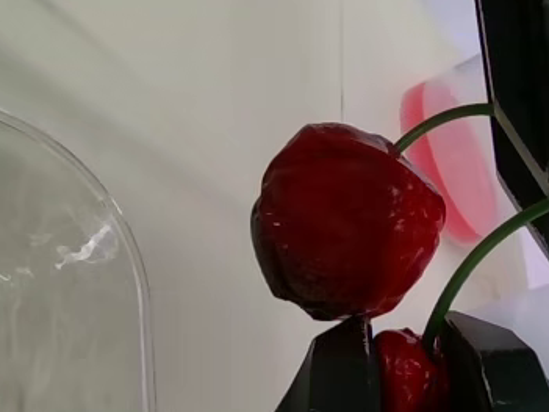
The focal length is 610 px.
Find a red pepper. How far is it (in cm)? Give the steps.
Pixel: (344, 224)
Edge pixels: (297, 304), (389, 142)
Span in pixels = sqrt((389 - 297)^2 + (304 - 142)^2) = 186 px
Real span: about 2.9 cm
Depth = focal length * real span / span in pixels = 610 * 2.9 / 186 = 9.5 cm
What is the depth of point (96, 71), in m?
0.257
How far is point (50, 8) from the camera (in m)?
0.247
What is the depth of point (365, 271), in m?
0.089
